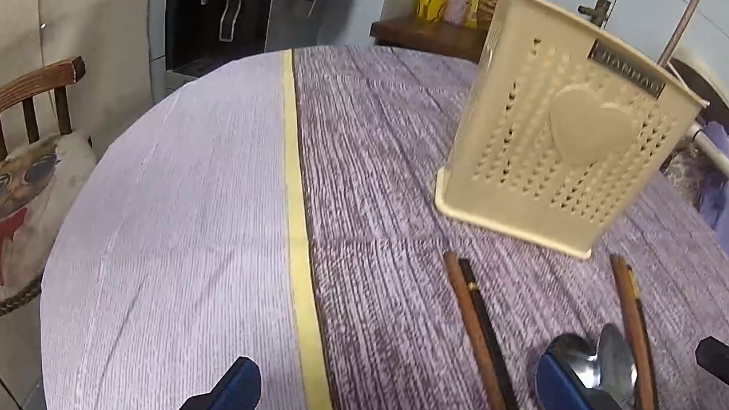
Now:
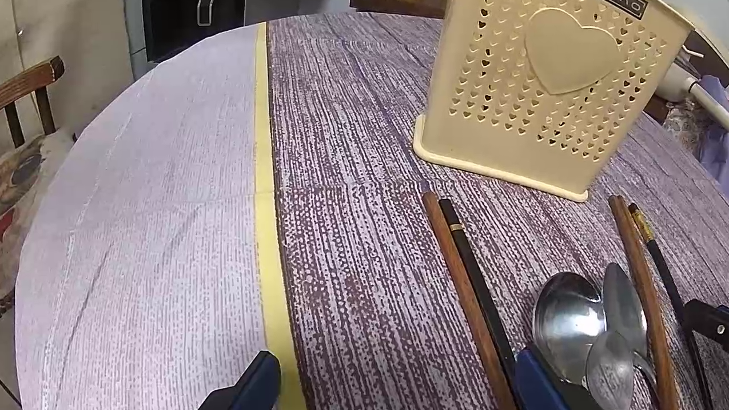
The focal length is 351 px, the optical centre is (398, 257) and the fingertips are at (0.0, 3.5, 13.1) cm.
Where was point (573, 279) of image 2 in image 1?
[572, 340]
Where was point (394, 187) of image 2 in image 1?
[417, 242]
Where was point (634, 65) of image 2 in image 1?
[646, 140]
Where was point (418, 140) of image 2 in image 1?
[440, 196]
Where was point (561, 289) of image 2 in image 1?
[562, 348]
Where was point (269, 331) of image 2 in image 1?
[306, 375]
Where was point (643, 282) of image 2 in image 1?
[635, 339]
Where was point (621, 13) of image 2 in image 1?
[640, 92]
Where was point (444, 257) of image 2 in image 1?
[461, 313]
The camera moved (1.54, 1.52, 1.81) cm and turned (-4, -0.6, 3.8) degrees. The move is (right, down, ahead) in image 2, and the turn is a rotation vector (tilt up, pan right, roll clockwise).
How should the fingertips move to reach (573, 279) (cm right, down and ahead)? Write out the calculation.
In image 1: (572, 340)
Lens distortion: too large to triangulate
Depth by eye ≈ 14.9 cm
Right of the camera ≈ 8.1 cm
Down from the camera ≈ 1.0 cm
Offset = (right, down, depth) - fingertips = (8.1, 1.0, 14.9) - (0.0, 3.5, 13.1) = (8.1, -2.5, 1.8) cm
Between the fingers? no
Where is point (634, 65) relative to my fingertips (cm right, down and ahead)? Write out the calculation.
In image 1: (646, 140)
Lens distortion: too large to triangulate
Depth by eye ≈ 14.5 cm
Right of the camera ≈ 13.6 cm
Down from the camera ≈ -11.0 cm
Offset = (right, down, depth) - fingertips = (13.6, -11.0, 14.5) - (0.0, 3.5, 13.1) = (13.6, -14.5, 1.4) cm
Between the fingers? no
